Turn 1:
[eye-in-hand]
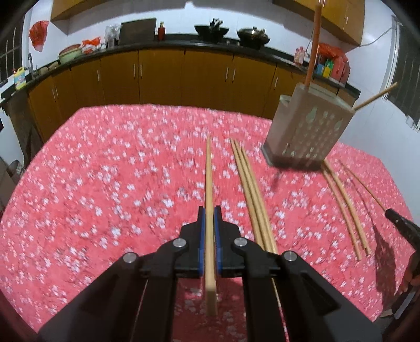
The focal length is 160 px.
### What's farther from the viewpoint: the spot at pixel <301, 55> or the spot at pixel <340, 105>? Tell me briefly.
It would be the spot at pixel <301, 55>.

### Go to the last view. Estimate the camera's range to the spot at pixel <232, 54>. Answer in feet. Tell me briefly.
3.3 feet, roughly.

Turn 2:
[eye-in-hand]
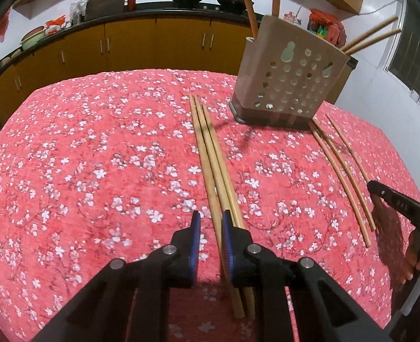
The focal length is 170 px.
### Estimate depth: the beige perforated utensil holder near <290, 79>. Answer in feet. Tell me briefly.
Around 0.6 feet.

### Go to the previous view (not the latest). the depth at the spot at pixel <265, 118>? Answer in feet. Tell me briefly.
Its depth is about 4.7 feet.

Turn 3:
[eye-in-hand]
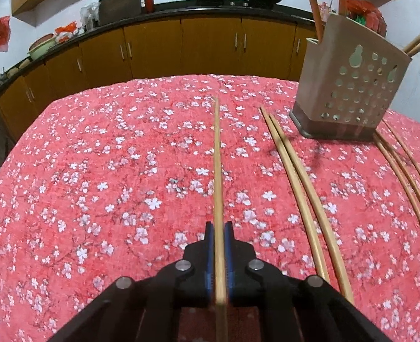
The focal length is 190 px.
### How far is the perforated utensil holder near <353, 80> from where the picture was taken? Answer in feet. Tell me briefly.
Somewhere near 0.5 feet.

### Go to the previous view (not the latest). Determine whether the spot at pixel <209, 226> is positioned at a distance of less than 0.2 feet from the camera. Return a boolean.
False

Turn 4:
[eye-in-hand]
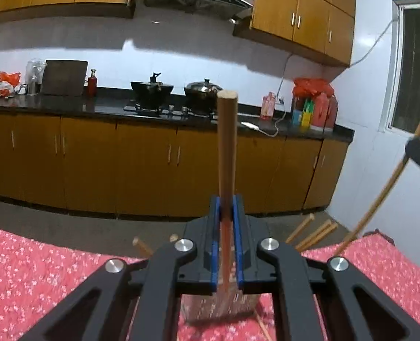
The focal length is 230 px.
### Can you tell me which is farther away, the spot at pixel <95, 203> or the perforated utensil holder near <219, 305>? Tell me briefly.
That would be the spot at pixel <95, 203>.

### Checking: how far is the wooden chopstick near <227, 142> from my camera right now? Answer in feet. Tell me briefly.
It's roughly 0.3 feet from the lens.

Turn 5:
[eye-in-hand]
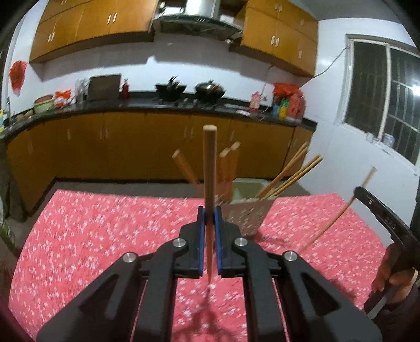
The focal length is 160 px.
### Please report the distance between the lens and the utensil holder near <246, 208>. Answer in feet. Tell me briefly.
Roughly 0.9 feet.

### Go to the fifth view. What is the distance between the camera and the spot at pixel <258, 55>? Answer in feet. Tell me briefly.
It's roughly 4.8 feet from the lens.

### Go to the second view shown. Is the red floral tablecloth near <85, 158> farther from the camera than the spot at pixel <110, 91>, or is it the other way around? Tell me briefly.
The more distant is the spot at pixel <110, 91>.

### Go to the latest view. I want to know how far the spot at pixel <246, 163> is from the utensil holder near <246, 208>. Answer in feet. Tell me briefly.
Roughly 4.7 feet in a straight line.

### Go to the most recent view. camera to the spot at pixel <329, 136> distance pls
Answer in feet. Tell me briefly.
I'd say 4.9 feet.

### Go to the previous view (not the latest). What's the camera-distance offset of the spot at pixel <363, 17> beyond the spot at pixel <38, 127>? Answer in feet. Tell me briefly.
The spot at pixel <363, 17> is 1.0 feet farther back.

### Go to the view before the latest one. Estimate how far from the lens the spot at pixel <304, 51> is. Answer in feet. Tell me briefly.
Around 5.5 feet.

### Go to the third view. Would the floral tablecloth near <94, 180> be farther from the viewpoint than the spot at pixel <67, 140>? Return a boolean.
False

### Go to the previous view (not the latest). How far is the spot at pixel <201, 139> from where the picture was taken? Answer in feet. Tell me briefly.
Approximately 4.7 feet.

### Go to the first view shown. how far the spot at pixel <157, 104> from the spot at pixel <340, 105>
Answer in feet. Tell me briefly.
Roughly 4.6 feet in a straight line.

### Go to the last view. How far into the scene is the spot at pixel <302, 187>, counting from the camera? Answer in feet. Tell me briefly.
About 6.3 feet.

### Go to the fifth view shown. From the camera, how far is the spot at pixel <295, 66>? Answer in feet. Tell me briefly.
Its depth is about 4.7 feet.

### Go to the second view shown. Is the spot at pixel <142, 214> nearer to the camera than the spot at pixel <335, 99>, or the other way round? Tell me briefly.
Going with the spot at pixel <142, 214>.

